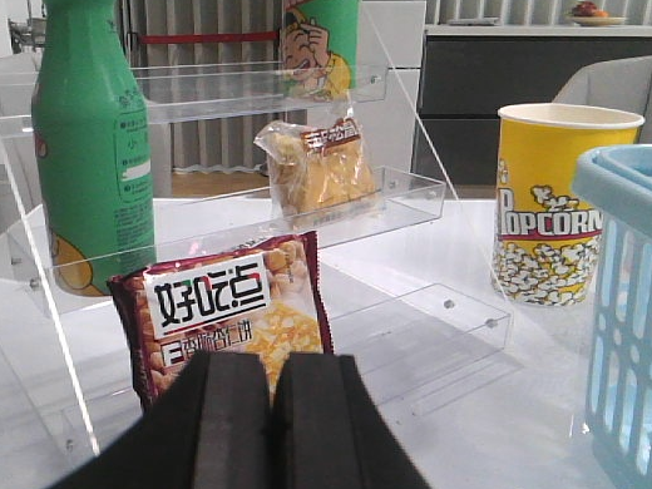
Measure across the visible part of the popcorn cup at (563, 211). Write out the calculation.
Real size ≈ 19.3 cm
Edges: (556, 305), (571, 106)
Apparent size = sqrt((571 - 556)^2 + (305 - 106)^2) = 200 px
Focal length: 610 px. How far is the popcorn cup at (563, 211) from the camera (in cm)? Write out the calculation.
Distance from the camera = focal length * real size / apparent size = 610 * 19.3 / 200 = 58.9 cm
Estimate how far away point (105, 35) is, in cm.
34.3
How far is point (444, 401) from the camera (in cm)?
45.2
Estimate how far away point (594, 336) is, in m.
0.384
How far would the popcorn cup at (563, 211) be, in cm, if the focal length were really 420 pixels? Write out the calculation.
Distance from the camera = focal length * real size / apparent size = 420 * 19.3 / 200 = 40.5 cm
